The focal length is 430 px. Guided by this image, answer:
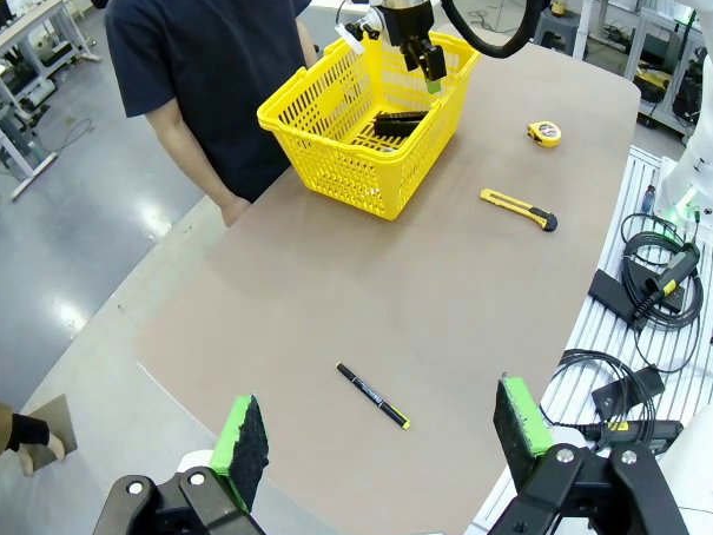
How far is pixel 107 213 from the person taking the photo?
2130 mm

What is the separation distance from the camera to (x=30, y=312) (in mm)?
1831

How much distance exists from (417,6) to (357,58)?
25.4cm

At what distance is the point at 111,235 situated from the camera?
2.04 meters

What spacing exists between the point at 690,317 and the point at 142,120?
310.5 cm

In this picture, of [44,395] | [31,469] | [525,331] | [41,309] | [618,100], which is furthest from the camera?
[41,309]

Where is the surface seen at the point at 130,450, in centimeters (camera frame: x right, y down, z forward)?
(-87.7, 71.4, 138.9)

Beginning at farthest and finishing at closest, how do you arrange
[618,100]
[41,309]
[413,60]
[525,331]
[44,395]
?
[41,309]
[44,395]
[618,100]
[413,60]
[525,331]

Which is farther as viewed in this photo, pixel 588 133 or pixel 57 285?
pixel 57 285

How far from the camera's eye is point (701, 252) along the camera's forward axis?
77.1cm

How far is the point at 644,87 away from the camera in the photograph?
1944mm

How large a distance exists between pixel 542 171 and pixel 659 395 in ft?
1.60

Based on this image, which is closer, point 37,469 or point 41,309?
point 37,469

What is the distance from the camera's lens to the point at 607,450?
0.58 meters

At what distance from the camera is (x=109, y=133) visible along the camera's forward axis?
2580 millimetres

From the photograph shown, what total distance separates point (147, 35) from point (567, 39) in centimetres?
230.3

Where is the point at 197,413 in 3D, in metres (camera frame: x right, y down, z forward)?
(-0.238, 0.219, 0.584)

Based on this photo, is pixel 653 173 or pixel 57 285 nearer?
pixel 653 173

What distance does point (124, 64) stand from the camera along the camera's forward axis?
0.65 meters

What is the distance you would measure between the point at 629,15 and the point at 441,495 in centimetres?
406.4

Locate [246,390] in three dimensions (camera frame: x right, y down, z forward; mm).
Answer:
(-161, 181, 596)

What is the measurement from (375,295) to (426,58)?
376 millimetres

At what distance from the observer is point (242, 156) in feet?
2.97
